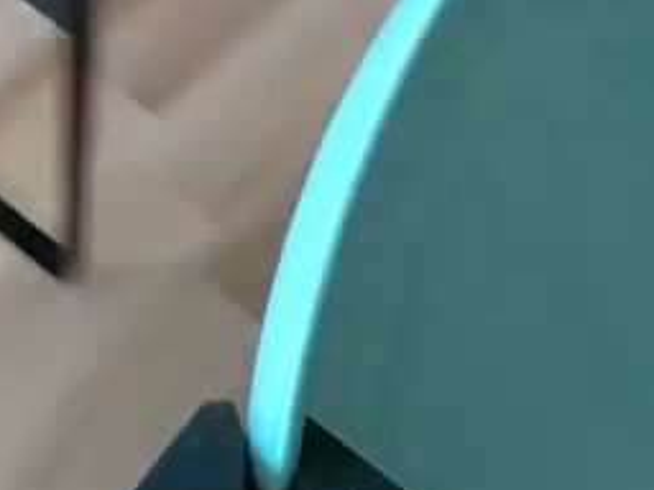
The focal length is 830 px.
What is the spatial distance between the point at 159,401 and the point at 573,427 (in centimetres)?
16.4

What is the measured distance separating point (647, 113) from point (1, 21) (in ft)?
0.892

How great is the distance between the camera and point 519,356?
14.3cm

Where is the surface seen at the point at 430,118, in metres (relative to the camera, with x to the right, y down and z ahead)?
(0.014, -0.018, 0.122)

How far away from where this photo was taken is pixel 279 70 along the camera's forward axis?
0.371 m

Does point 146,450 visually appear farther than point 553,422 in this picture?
Yes

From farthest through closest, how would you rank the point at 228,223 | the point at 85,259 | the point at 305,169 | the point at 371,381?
the point at 305,169, the point at 228,223, the point at 85,259, the point at 371,381

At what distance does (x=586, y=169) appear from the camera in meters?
0.147

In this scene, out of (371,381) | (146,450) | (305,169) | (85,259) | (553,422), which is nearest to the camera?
(371,381)

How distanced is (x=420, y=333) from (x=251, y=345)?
18.0cm

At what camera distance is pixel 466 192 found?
0.130 meters

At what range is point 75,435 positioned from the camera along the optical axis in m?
0.264

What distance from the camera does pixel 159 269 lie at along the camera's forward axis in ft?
0.999

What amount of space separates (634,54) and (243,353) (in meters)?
0.184

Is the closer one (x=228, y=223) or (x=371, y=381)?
(x=371, y=381)

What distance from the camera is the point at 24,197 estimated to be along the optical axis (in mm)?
300

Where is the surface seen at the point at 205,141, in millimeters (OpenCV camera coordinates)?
(-51, -42, 340)

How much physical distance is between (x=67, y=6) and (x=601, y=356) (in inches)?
4.82

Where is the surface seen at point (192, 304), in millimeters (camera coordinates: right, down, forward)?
(-50, 22, 302)

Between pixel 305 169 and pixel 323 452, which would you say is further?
pixel 305 169

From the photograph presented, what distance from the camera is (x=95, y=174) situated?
31.5 cm

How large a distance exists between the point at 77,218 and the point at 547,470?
6.34 inches

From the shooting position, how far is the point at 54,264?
0.290 meters
